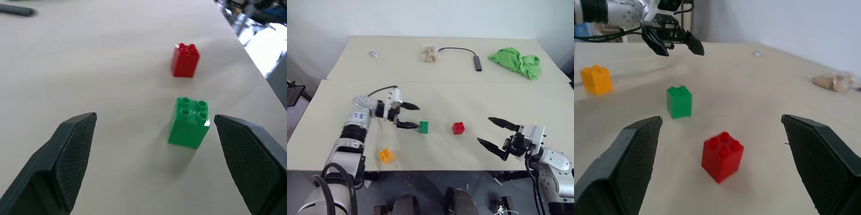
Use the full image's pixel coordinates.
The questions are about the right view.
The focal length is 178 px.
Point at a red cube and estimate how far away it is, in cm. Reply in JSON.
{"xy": [722, 156], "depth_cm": 17.3}
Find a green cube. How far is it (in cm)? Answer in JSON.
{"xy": [679, 101], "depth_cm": 26.8}
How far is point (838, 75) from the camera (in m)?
0.495
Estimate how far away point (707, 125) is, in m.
0.277
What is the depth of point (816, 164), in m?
0.071
